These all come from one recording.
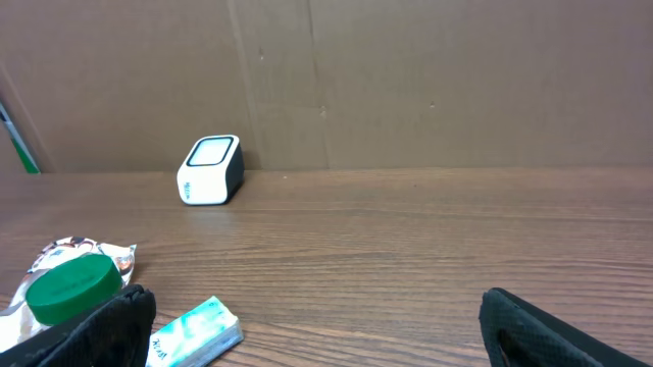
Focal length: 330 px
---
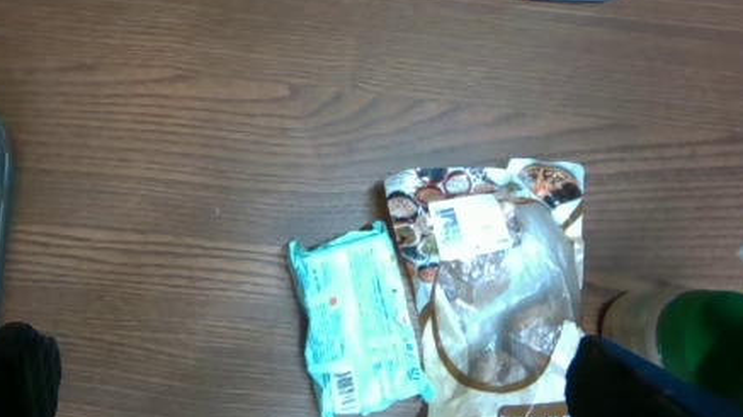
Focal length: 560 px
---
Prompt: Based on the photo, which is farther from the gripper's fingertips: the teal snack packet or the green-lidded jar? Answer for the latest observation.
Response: the green-lidded jar

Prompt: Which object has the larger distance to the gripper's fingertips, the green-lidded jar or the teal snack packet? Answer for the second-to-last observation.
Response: the green-lidded jar

